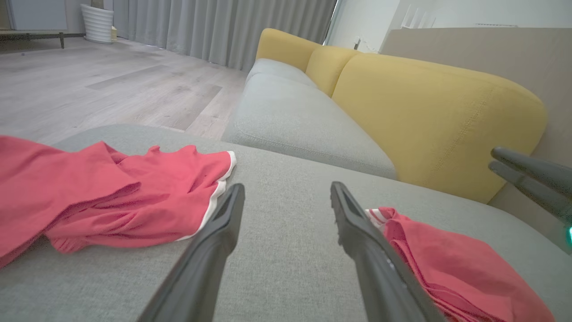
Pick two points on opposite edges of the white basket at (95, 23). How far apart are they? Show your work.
Physical size ≈ 28.4 cm
Endpoints: (84, 23), (111, 24)
Apparent size = √((111 - 84)² + (24 - 23)²) = 27 px
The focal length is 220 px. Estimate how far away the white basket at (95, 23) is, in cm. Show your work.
Distance = focal length · physical size / apparent size = 220 · 28.4 / 27 = 231.4 cm
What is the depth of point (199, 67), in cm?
278.6
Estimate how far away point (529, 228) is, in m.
0.506
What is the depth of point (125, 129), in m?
0.389
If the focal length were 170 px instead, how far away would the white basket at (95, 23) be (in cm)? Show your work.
Distance = focal length · physical size / apparent size = 170 · 28.4 / 27 = 178.8 cm
